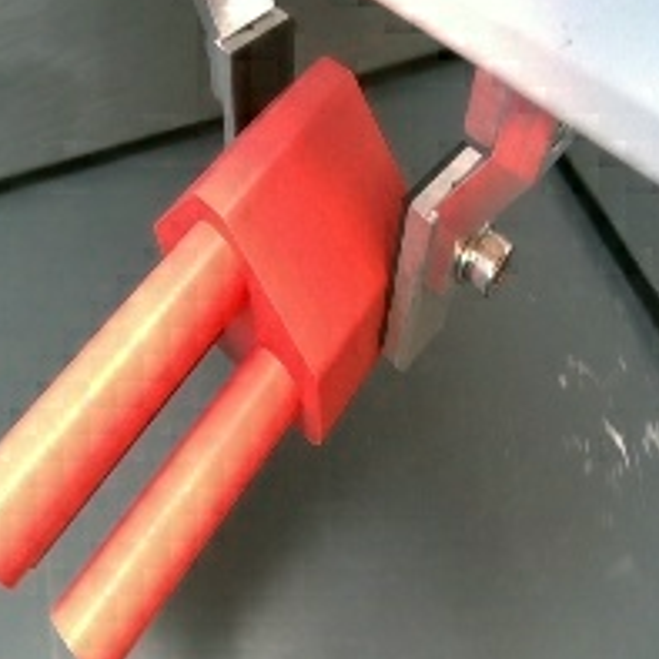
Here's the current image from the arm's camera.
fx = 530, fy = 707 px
For point (319,25) versus point (530,546), the deeper object is point (319,25).
Point (98,516) has a depth from the camera of 7 in.
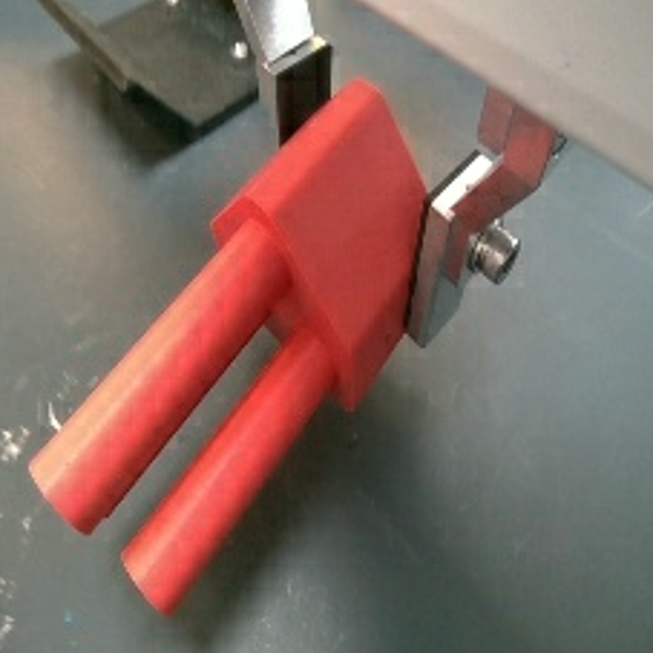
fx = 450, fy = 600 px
For point (622,585) versus point (67,119), the deeper object is point (67,119).
Point (594,461) has a depth from the camera of 6 in.
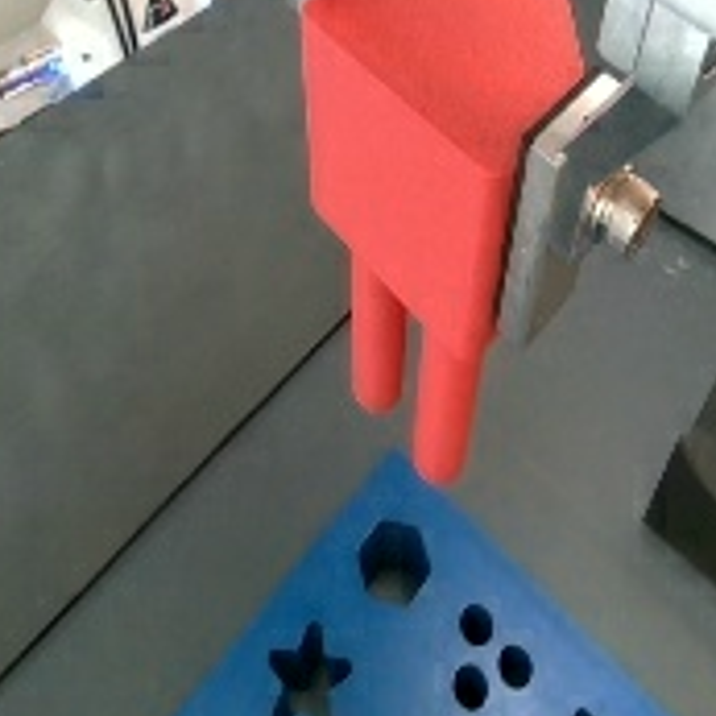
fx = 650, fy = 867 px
For point (395,560) versus point (76,64), the deeper object is point (76,64).
Point (465,80) has a depth from the camera of 5 in.
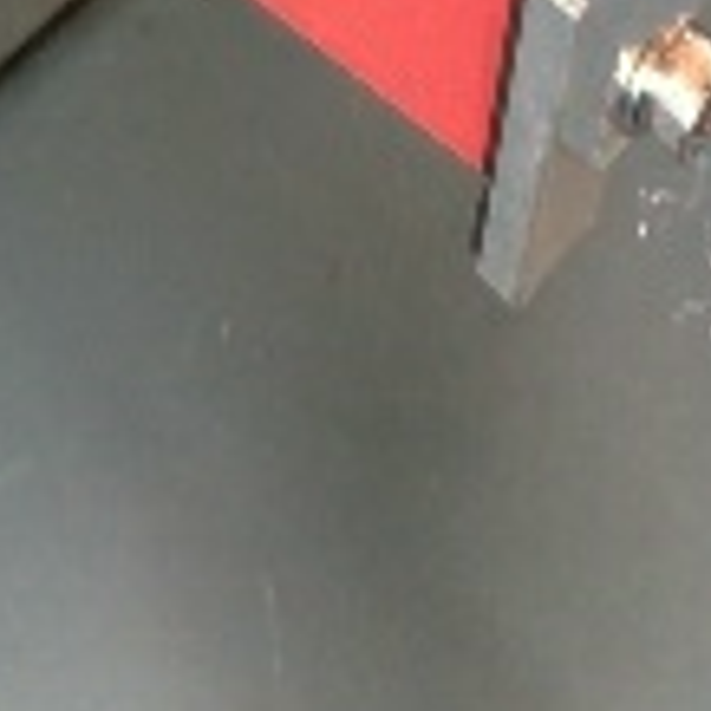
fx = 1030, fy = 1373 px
For point (179,342) versus point (590,16), the deeper object is point (179,342).
Point (557,681) has a depth from the camera of 9 in.
